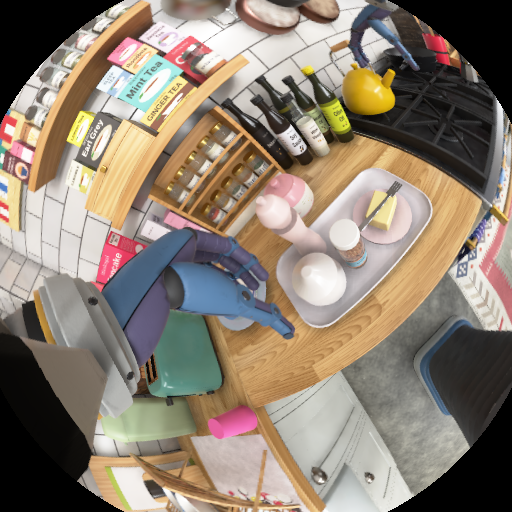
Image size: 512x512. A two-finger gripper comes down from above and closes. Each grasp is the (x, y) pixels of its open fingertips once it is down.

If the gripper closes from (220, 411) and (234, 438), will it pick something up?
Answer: Yes

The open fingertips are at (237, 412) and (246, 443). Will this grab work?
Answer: No

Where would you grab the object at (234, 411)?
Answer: [[220, 411], [235, 438]]

